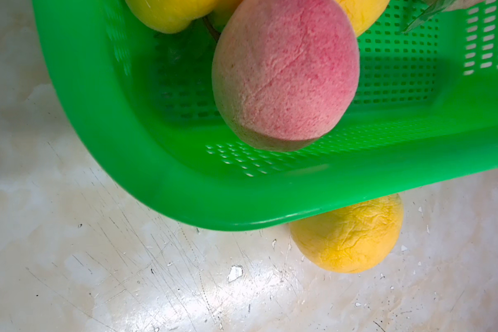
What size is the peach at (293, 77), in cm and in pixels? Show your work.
Real span ≈ 6.6 cm
Edge pixels: (240, 4), (330, 129)
Apparent span = √((330 - 240)² + (129 - 4)²) = 154 px
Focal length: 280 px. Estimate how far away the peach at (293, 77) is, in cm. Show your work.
Distance = focal length × real span / apparent span = 280 × 6.6 / 154 = 12.0 cm
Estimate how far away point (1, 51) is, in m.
0.144
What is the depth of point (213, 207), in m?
0.098
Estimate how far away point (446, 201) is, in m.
0.310
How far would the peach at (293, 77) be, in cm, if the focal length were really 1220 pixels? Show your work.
Distance = focal length × real span / apparent span = 1220 × 6.6 / 154 = 52.3 cm
